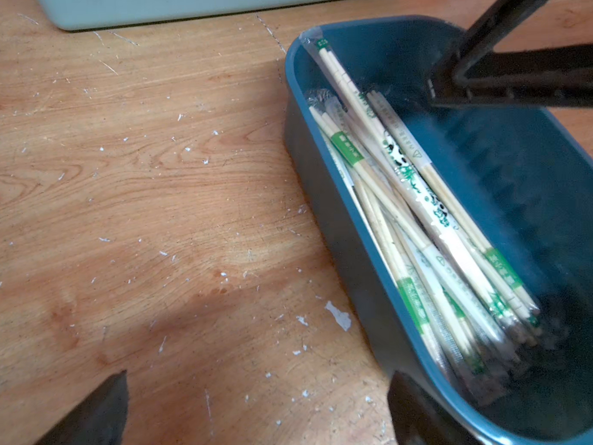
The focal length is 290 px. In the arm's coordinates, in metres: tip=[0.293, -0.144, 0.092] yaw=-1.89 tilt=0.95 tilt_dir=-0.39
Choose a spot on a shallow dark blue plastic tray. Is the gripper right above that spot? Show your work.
Shallow dark blue plastic tray: at (585, 251)
Spot straight below the gripper: (241, 386)
Offset right in the image ≈ 0.216 m
Offset up in the image ≈ 0.072 m
Image right, in the arm's axes = (cos(yaw), sin(yaw)) = (cos(-1.89), sin(-1.89)) = (-0.314, -0.949)
Image up, in the arm's axes = (-sin(yaw), cos(yaw)) = (0.949, -0.314)
Move = offset right × image right + offset up × image up = 0.216 × (-0.314, -0.949) + 0.072 × (0.949, -0.314) = (0.001, -0.228) m
New position = tip + move = (0.293, -0.144) + (0.001, -0.228) = (0.294, -0.372) m
Distance to move = √(0.001² + (-0.228)²) = 0.228 m
Lined up (within 0.02 m)? 0.228 ≥ 0.02, so no
